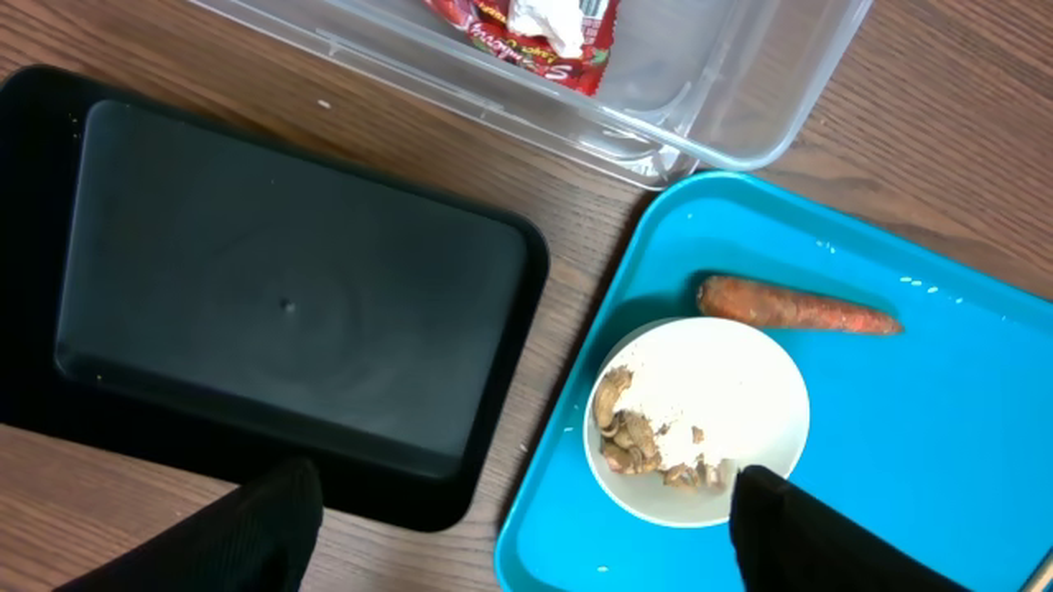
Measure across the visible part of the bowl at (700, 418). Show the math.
True span ~ 11.8 cm
Edges: (584, 422), (808, 422)
Apparent span = 808 - 584 = 224 px
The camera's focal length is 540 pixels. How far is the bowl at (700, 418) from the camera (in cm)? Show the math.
Distance from the camera = focal length * true span / apparent span = 540 * 11.8 / 224 = 28.4 cm
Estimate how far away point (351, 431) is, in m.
0.33
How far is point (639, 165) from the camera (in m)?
0.30
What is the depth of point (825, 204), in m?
0.30
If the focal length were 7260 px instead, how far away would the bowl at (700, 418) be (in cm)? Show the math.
Distance from the camera = focal length * true span / apparent span = 7260 * 11.8 / 224 = 382.4 cm
